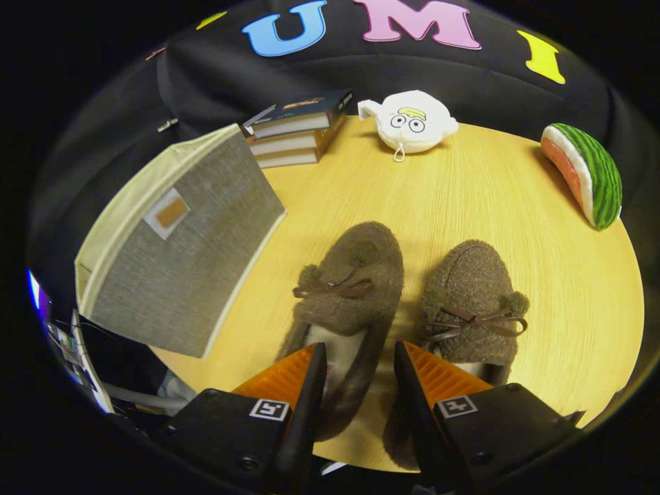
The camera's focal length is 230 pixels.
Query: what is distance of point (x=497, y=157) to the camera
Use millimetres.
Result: 335 millimetres.
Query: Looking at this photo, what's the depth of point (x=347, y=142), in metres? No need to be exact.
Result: 0.47 metres.
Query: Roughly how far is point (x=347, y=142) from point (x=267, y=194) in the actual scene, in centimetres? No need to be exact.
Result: 29 centimetres.
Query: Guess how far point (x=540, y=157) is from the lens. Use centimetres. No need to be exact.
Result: 32 centimetres.
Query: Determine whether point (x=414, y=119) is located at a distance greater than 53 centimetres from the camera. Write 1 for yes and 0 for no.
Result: 0
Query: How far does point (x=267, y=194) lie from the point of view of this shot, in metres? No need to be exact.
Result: 0.30 metres.
